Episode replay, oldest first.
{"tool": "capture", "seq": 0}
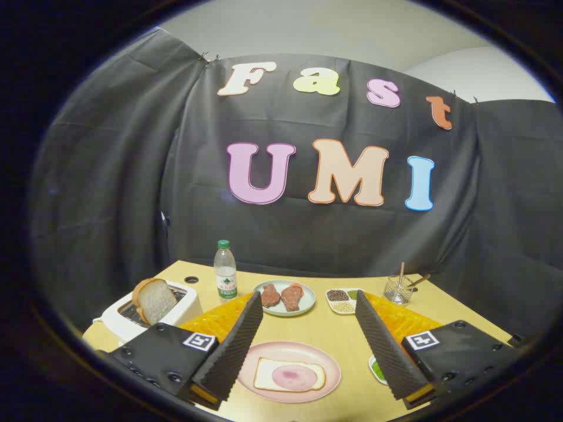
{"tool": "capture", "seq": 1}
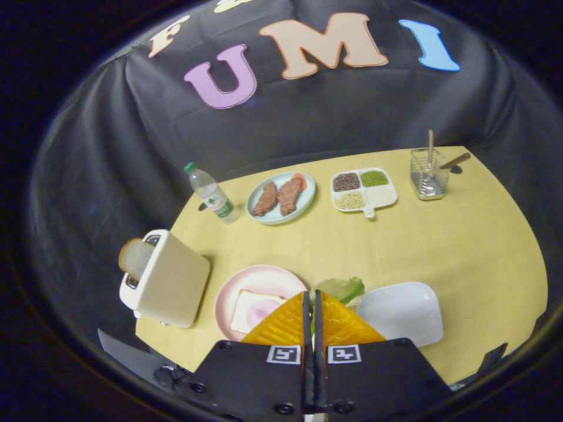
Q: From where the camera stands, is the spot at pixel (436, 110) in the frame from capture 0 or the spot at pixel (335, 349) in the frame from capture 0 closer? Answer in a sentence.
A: Comparing the spot at pixel (436, 110) in the frame from capture 0 with the spot at pixel (335, 349) in the frame from capture 0, the nearer to the camera is the spot at pixel (335, 349) in the frame from capture 0.
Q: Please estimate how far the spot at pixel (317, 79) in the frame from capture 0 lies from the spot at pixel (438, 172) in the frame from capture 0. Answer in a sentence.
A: Measured point to point, the spot at pixel (317, 79) in the frame from capture 0 and the spot at pixel (438, 172) in the frame from capture 0 are 864 mm apart.
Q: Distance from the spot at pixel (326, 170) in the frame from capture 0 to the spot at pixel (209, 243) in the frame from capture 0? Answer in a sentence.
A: From the spot at pixel (209, 243) in the frame from capture 0 to the spot at pixel (326, 170) in the frame from capture 0 it is 680 mm.
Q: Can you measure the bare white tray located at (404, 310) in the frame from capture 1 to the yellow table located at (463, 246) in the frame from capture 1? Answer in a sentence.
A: Measured in 3D, the distance from the bare white tray located at (404, 310) in the frame from capture 1 to the yellow table located at (463, 246) in the frame from capture 1 is 199 mm.
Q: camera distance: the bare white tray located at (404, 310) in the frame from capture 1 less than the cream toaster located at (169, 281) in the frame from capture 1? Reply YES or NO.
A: YES.
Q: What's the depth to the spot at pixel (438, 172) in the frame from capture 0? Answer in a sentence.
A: By my estimate, the spot at pixel (438, 172) in the frame from capture 0 is 756 mm from the camera.
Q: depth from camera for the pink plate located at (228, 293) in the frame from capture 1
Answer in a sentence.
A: In camera coordinates, the pink plate located at (228, 293) in the frame from capture 1 has a depth of 369 mm.
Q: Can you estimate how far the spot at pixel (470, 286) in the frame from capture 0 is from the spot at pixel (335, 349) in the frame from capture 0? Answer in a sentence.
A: The straight-line distance between the spot at pixel (335, 349) in the frame from capture 0 and the spot at pixel (470, 286) in the frame from capture 0 is 1024 mm.
